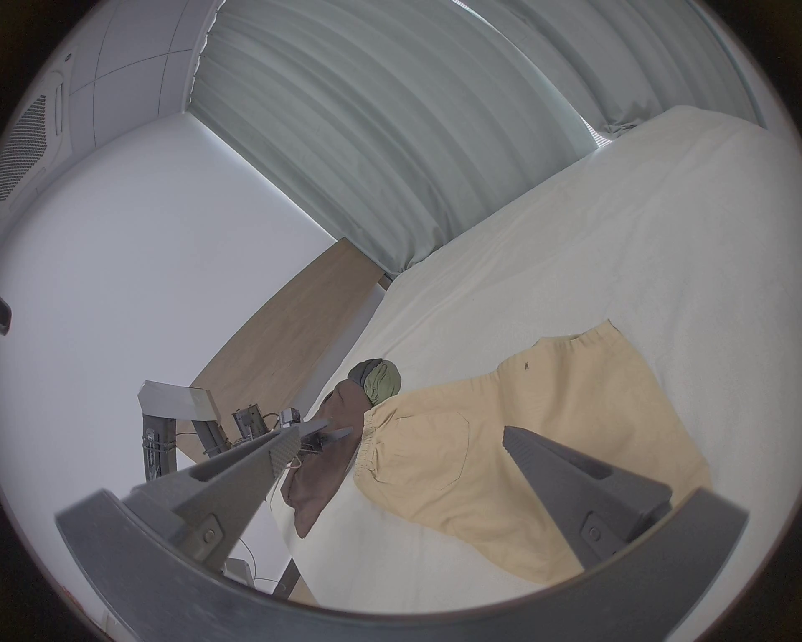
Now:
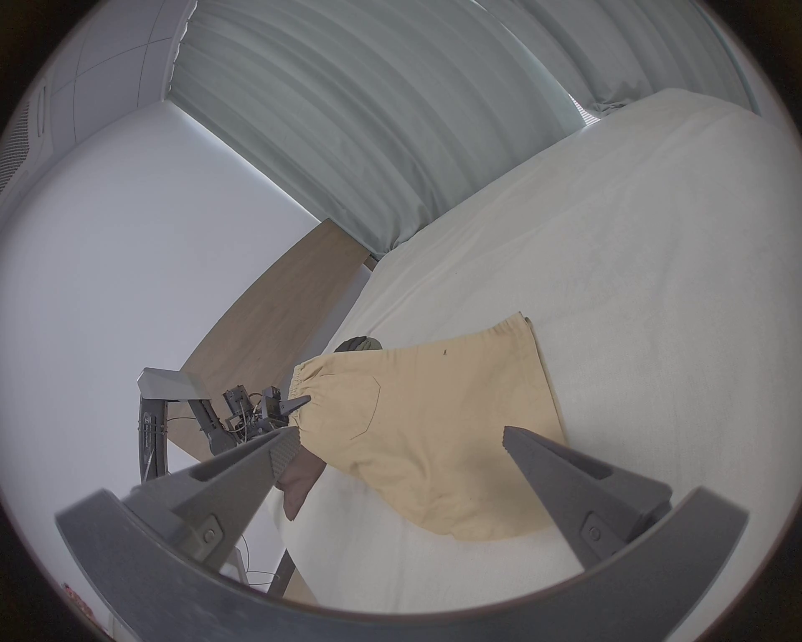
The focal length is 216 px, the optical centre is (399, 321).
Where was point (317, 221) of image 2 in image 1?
[333, 239]
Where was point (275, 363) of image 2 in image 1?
[289, 380]
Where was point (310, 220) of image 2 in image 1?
[327, 238]
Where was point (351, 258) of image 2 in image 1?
[366, 277]
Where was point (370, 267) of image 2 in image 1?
[384, 287]
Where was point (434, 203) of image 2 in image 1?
[449, 225]
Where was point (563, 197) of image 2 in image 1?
[578, 225]
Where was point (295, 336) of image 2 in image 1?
[309, 353]
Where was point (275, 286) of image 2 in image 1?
[291, 302]
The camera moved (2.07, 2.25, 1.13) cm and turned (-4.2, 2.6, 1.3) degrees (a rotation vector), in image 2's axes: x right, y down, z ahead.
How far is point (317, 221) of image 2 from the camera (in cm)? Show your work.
Same point in image 1: (333, 239)
Lens distortion: too large to triangulate
Estimated depth ≈ 137.5 cm
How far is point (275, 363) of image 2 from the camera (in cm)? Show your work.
Same point in image 1: (289, 380)
Lens distortion: too large to triangulate
Estimated depth ≈ 90.1 cm
